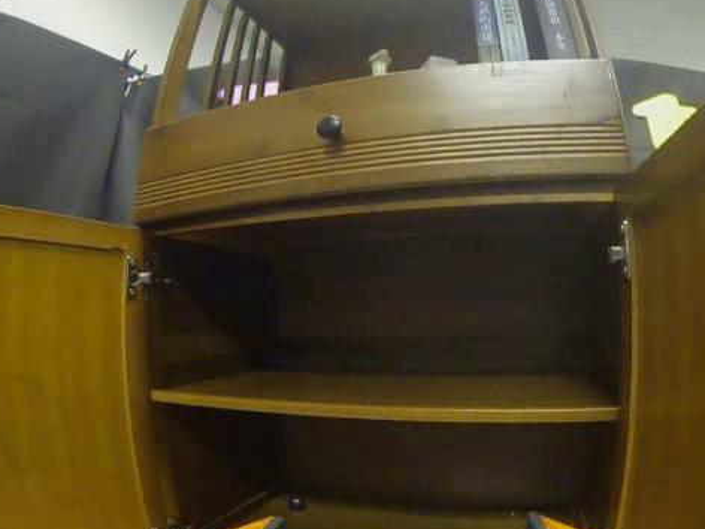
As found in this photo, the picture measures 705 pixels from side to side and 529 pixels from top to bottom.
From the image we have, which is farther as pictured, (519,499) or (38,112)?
(38,112)

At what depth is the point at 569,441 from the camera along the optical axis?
681mm

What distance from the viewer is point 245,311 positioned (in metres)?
0.741

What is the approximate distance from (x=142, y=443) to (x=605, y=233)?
23.46 inches

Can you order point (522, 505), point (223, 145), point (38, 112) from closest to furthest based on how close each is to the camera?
point (223, 145) → point (522, 505) → point (38, 112)

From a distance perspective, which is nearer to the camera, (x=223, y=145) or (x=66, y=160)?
(x=223, y=145)

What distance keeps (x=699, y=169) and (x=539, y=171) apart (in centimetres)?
18.9

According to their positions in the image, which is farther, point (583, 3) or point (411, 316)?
point (411, 316)

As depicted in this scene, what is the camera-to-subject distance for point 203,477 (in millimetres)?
598

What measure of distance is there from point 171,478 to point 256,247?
387 mm

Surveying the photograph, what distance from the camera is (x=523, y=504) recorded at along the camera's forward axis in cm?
69.7

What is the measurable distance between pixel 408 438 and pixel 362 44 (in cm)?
87.3

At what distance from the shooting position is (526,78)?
0.423 metres

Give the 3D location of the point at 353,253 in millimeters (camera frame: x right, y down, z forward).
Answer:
(1, -21, 793)

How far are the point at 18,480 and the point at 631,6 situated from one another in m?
1.888

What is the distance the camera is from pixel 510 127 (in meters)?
0.416

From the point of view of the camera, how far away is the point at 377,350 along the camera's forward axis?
0.769 meters

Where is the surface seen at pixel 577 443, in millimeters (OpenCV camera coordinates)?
(370, 330, 676)

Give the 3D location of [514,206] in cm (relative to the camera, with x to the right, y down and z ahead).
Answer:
(14.8, -6.3, 42.2)

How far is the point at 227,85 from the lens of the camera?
75.9cm

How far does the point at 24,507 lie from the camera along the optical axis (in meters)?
0.372

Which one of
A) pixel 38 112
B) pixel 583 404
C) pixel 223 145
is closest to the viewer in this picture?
pixel 583 404

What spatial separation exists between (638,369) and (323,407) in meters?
0.296
